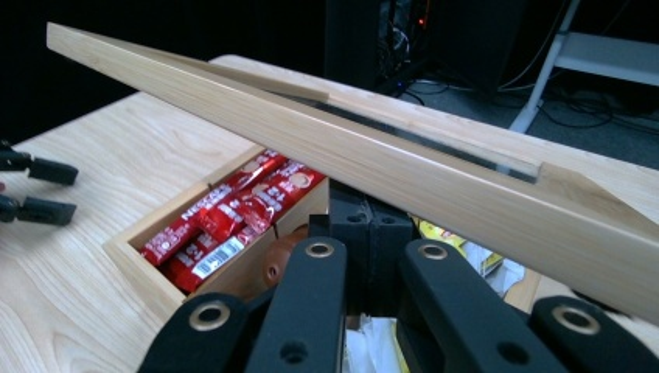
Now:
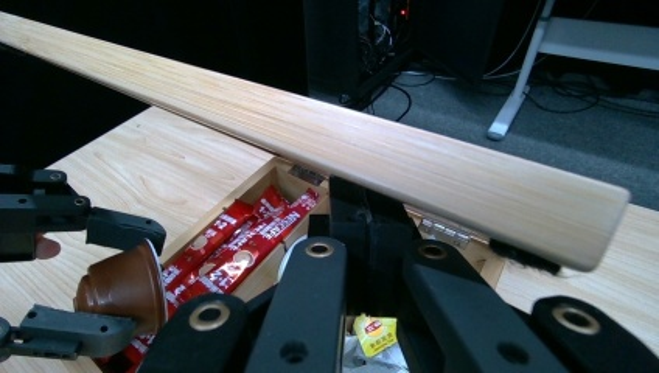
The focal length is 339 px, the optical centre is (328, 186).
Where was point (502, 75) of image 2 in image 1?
[517, 88]
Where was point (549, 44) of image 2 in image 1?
[565, 58]
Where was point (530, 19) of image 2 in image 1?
[547, 34]
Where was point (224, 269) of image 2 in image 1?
[279, 187]
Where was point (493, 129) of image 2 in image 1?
hidden
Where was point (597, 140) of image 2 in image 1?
[610, 155]
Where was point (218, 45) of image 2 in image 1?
[240, 38]
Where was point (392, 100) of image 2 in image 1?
hidden
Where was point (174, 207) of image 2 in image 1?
[209, 158]
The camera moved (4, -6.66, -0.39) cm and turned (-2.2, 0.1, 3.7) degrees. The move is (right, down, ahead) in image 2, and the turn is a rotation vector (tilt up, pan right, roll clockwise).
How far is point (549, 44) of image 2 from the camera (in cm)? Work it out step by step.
Match in image 1: (565, 58)
Lens distortion: small
With the camera's turn undone = (565, 58) rotated by (2.2, -0.1, -3.7) degrees = (559, 28)
Parallax in y = 28 - 44 = -16 px
Pixels from centre = 28 - 186 = -158 px
Depth = (focal length · move down - pixels from centre · move ahead) / parallax = (339 · (-6.66) - (-158) · (-0.39)) / (-16) = (-2257.74 - 61.62) / (-16) = -2319.36 / (-16) = 145.0 cm
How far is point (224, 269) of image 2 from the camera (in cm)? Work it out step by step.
Match in image 1: (279, 187)
Lens distortion: small
With the camera's turn undone = (279, 187) rotated by (2.2, -0.1, -3.7) degrees = (278, 177)
Parallax in y = 177 - 269 = -92 px
Pixels from centre = 177 - 186 = -9 px
Depth = (focal length · move down - pixels from centre · move ahead) / parallax = (339 · (-6.66) - (-9) · (-0.39)) / (-92) = (-2257.74 - 3.51) / (-92) = -2261.25 / (-92) = 24.6 cm
